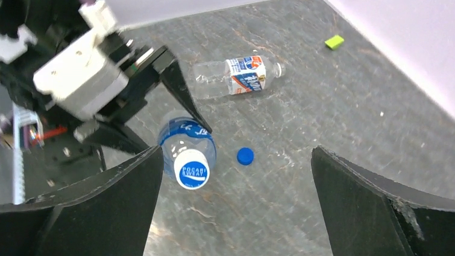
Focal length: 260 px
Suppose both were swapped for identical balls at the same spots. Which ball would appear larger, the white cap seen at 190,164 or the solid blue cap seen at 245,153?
The white cap
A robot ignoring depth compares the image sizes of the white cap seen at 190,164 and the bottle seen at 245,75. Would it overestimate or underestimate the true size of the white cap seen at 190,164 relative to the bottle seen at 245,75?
Overestimate
